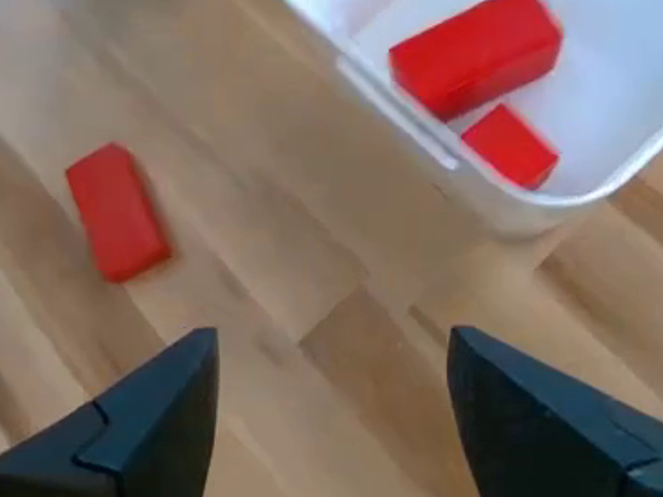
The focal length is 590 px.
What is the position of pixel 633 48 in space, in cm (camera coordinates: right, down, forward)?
(12.7, -8.5, 26.0)

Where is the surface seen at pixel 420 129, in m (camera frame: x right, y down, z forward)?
(0.031, -0.043, 0.214)

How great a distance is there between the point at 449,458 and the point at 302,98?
0.567ft

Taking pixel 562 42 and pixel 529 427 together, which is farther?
pixel 562 42

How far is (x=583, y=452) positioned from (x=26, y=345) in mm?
273

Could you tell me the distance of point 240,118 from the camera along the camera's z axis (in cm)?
28.5

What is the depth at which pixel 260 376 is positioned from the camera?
256mm

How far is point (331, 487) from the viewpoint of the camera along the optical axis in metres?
0.242

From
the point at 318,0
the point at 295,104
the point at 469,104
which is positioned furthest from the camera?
the point at 295,104

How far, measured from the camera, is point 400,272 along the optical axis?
10.15 inches

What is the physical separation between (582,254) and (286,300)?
0.409ft

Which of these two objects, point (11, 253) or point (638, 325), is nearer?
point (638, 325)

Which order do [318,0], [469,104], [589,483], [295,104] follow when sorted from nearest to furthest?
[589,483] → [318,0] → [469,104] → [295,104]

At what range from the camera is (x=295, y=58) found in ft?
0.945

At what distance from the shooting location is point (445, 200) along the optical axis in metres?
0.262

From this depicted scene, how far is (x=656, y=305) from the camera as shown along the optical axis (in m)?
0.240

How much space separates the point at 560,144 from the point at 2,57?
293 millimetres

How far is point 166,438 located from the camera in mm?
71

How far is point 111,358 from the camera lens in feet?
0.877

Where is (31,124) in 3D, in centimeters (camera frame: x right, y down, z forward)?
(-16.0, -6.7, 30.2)

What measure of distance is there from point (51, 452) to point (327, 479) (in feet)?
0.656

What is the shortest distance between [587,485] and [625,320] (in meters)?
0.193

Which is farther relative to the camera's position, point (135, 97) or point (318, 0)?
point (135, 97)
